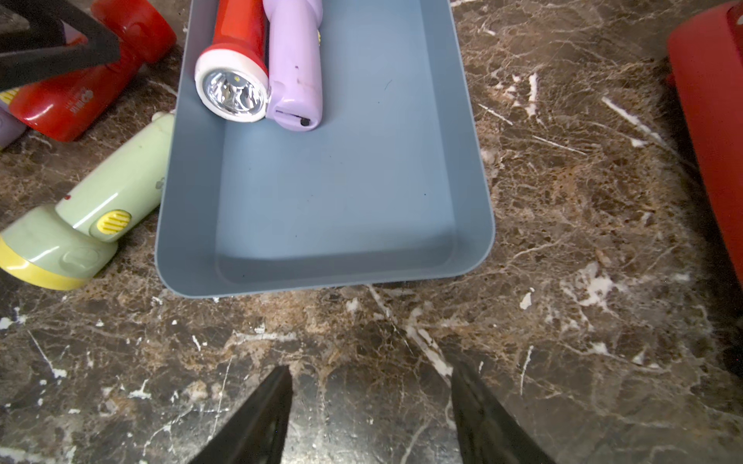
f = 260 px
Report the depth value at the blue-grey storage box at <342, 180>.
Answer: 19.3 centimetres
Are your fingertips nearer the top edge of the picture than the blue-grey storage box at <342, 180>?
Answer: No
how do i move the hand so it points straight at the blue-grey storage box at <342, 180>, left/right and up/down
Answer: Left 2.2 centimetres, up 3.2 centimetres
